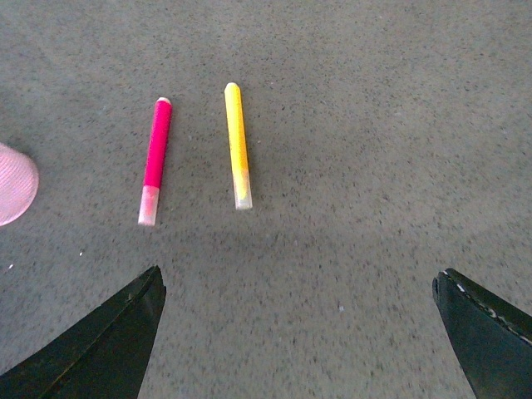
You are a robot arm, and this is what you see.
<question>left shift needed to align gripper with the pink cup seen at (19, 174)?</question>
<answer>Yes.</answer>
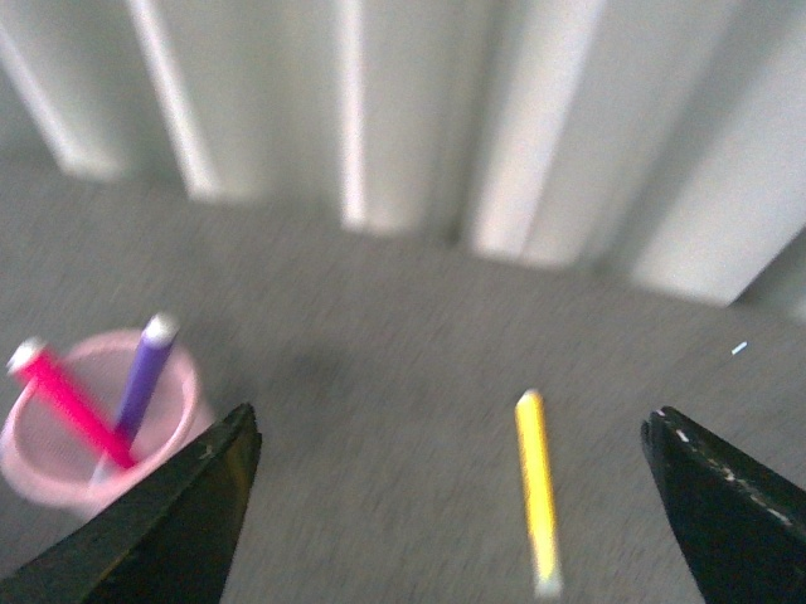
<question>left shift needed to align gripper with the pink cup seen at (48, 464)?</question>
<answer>Yes.</answer>
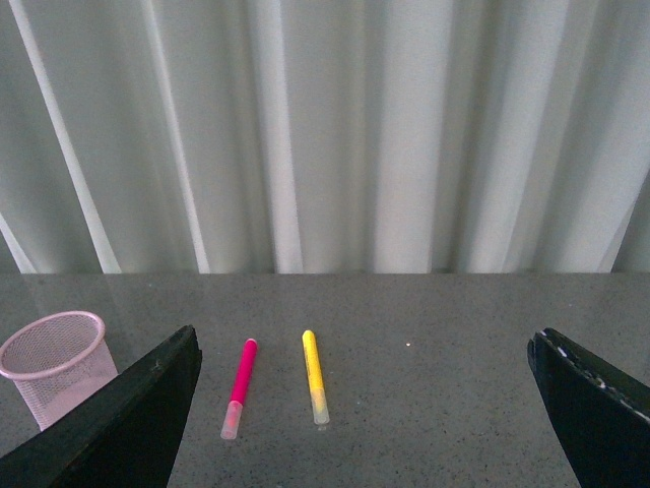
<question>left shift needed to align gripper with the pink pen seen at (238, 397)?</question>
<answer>Yes.</answer>
